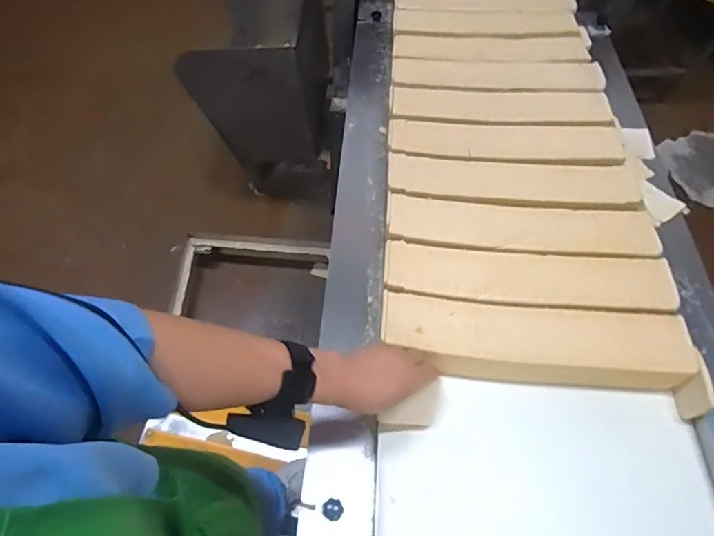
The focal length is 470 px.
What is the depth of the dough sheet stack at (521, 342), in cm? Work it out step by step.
Endpoints: (382, 332), (696, 358)
True size ≈ 38.5 cm
Size in the image = sqrt((696 - 382)^2 + (358 - 332)^2) = 315 px
Depth = focal length * true size / size in the image = 470 * 38.5 / 315 = 57.4 cm
